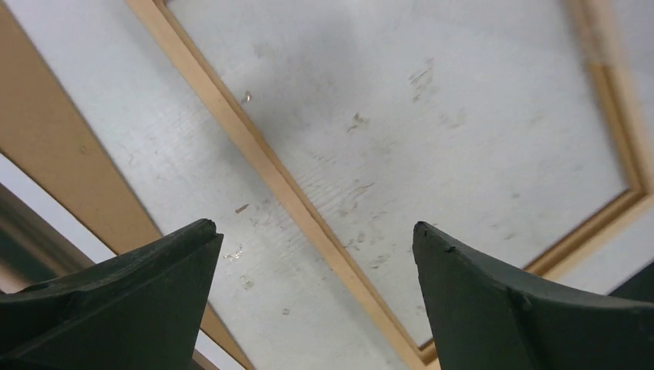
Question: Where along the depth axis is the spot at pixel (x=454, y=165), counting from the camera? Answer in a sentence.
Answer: The z-distance from the camera to the spot at pixel (x=454, y=165) is 31.7 cm.

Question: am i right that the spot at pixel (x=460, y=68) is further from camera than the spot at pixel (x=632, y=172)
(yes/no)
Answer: No.

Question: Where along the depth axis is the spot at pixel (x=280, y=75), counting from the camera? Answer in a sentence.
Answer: In camera coordinates, the spot at pixel (x=280, y=75) has a depth of 26.4 cm.

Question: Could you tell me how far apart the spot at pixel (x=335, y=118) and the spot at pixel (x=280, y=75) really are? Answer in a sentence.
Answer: The vector from the spot at pixel (x=335, y=118) to the spot at pixel (x=280, y=75) has a length of 5.7 cm.

